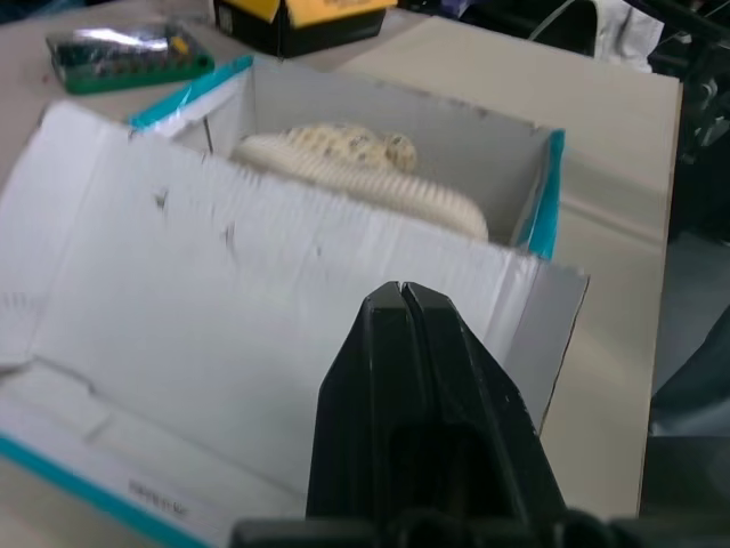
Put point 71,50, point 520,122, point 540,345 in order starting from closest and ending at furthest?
1. point 540,345
2. point 520,122
3. point 71,50

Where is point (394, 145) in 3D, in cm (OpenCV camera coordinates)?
(1.8, -8.1, 27.7)

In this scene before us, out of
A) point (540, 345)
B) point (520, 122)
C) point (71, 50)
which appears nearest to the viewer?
point (540, 345)

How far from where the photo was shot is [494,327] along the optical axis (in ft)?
0.583

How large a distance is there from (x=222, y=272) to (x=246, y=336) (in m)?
0.030

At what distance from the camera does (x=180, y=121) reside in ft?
0.836

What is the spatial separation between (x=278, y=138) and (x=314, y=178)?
0.160 ft

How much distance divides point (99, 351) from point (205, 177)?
0.092 m

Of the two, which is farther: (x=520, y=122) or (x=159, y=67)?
(x=159, y=67)

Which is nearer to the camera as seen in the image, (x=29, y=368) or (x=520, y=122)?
(x=29, y=368)

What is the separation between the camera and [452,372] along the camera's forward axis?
6.5 cm

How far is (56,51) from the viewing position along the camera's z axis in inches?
17.09

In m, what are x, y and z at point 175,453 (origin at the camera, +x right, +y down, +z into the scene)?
(-0.081, 0.075, 0.188)

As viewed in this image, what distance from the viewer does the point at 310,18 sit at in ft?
1.674

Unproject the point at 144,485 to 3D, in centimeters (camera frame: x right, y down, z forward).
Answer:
(-8.8, 8.3, 17.7)

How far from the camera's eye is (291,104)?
0.315 m

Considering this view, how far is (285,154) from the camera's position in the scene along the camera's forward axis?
252mm

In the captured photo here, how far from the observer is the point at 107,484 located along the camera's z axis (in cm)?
17.3

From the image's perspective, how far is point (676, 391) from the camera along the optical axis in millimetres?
806

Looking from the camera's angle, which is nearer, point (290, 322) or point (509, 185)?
point (290, 322)

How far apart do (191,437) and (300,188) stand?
117mm

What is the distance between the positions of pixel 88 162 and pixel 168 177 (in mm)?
41

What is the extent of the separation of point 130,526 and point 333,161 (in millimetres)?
190
